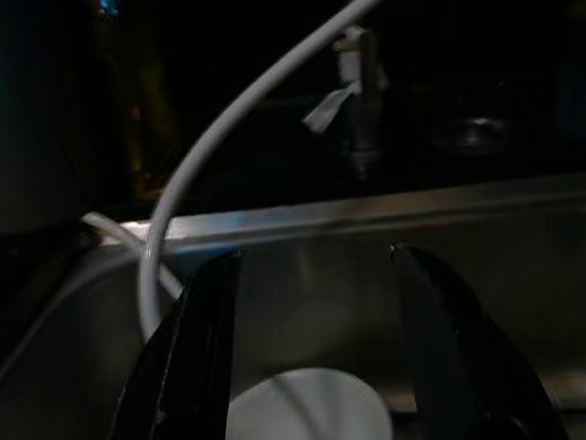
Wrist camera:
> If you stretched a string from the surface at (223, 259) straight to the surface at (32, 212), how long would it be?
34.8 centimeters.
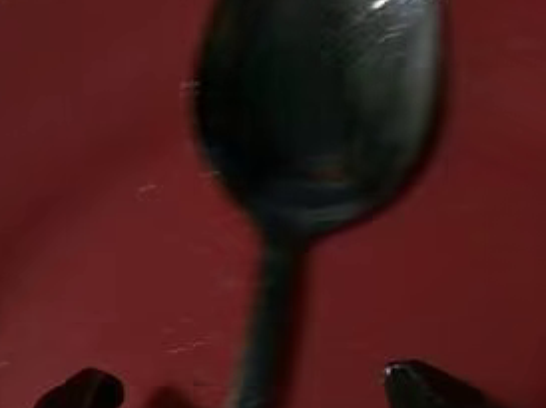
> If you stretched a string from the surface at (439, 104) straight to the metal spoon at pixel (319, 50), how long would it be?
2.0 centimeters.
